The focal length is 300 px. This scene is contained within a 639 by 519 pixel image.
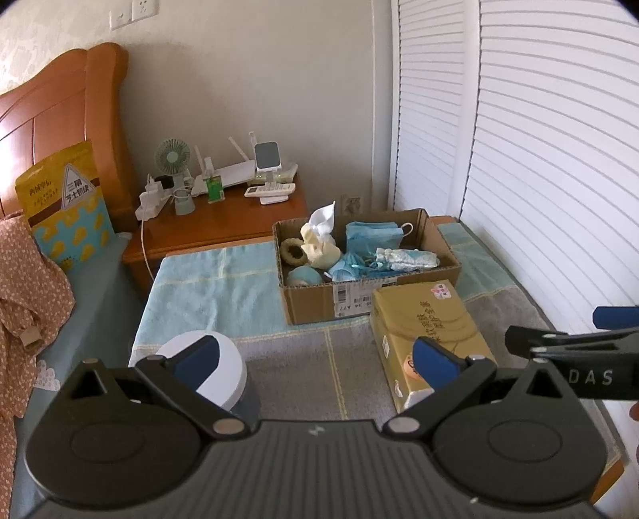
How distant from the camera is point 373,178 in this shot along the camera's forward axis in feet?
3.436

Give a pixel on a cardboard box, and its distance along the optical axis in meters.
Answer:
[316, 303], 0.342 meters

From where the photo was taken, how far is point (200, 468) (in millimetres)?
44

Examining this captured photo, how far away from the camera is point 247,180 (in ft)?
2.739

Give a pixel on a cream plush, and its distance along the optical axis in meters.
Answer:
(320, 249), 0.364 meters

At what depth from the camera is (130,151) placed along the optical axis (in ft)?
2.684

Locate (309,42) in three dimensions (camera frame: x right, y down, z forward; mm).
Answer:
(-20, -706, 733)

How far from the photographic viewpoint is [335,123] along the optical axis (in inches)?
36.02

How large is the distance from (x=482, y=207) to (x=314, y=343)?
0.399m

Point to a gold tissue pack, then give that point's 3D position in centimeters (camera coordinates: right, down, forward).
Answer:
(429, 327), at (11.2, 5.8, 27.3)

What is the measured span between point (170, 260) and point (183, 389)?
480 millimetres

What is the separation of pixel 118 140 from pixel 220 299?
0.651 meters

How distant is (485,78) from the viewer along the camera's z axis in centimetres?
37.2

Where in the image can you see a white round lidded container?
(224, 367)

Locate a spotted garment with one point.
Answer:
[28, 279]

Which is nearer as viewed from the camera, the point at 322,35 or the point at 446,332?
the point at 446,332

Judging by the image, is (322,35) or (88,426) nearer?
(88,426)

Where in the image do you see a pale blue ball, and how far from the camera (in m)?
(302,275), 0.359 m

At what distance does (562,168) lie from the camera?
275 millimetres

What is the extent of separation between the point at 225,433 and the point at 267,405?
0.830ft

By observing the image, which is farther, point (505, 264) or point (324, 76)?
point (324, 76)

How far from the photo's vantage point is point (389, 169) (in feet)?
3.333

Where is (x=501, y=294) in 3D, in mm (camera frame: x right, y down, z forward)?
(270, 37, 369)
